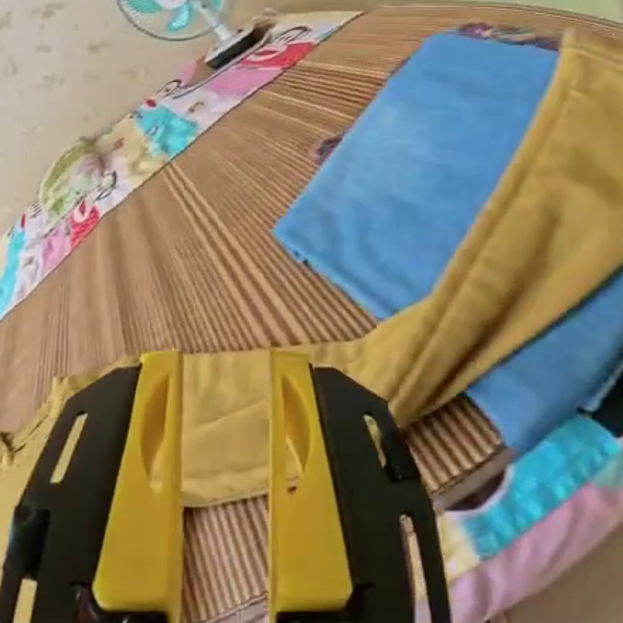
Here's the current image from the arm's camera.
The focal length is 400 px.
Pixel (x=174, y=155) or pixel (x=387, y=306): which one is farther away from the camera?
pixel (x=174, y=155)
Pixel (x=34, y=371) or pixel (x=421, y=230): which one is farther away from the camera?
pixel (x=34, y=371)
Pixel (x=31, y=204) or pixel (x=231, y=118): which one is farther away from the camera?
pixel (x=31, y=204)
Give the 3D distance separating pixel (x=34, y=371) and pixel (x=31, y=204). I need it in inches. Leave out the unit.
50
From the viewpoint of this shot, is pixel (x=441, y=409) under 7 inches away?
no
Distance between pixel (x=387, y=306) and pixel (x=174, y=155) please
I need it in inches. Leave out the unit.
31
